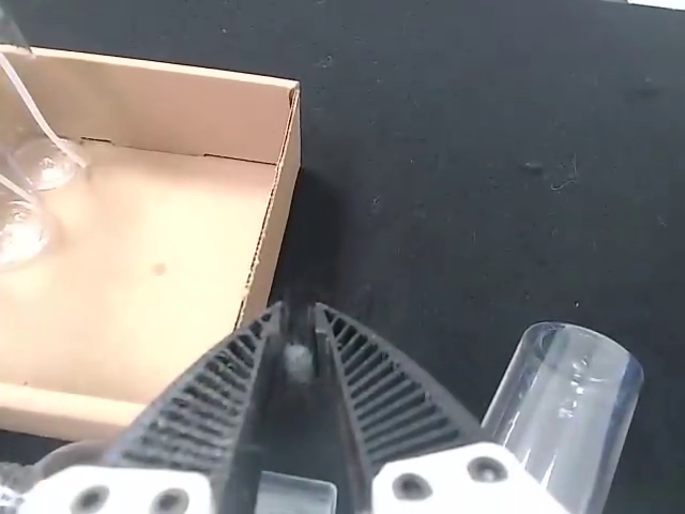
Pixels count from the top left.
cardboard box in view	Yes.
